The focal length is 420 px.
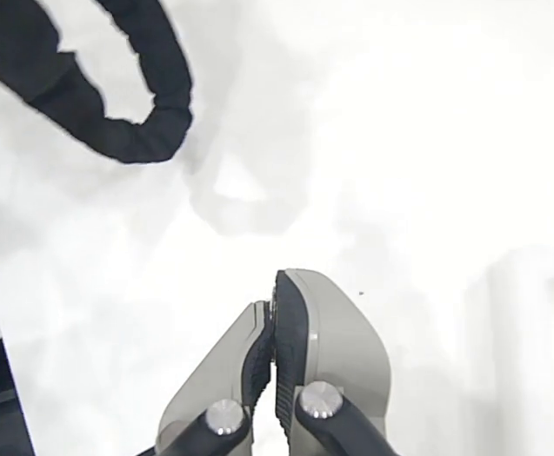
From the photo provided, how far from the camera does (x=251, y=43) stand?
14.65 inches

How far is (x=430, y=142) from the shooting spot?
317 millimetres

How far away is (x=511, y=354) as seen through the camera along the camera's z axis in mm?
248

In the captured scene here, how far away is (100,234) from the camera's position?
0.364 m

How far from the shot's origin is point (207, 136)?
362 millimetres

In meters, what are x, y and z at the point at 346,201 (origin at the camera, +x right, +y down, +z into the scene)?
(0.050, -0.019, 0.321)

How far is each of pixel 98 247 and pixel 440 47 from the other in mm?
319

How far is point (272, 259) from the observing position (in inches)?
12.72

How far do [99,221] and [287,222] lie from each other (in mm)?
166

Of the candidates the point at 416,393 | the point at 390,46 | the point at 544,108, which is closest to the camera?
the point at 416,393

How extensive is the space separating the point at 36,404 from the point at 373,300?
0.985 feet

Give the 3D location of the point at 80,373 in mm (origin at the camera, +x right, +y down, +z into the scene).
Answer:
(-169, 123, 337)

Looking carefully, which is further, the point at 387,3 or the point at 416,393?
the point at 387,3

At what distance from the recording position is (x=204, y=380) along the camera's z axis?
0.095m

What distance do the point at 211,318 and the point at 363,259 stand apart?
0.413 feet

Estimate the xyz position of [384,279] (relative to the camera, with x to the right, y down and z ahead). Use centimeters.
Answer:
(7.6, 3.8, 30.0)

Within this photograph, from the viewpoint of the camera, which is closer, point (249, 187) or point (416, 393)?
point (416, 393)

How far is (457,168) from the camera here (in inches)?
12.11

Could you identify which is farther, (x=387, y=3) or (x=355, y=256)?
(x=387, y=3)

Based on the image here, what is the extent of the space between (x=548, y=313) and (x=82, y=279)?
0.354m

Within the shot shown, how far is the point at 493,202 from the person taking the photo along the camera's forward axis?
29.6cm

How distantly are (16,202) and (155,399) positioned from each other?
0.748ft

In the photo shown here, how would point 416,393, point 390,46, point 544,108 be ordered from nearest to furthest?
1. point 416,393
2. point 544,108
3. point 390,46
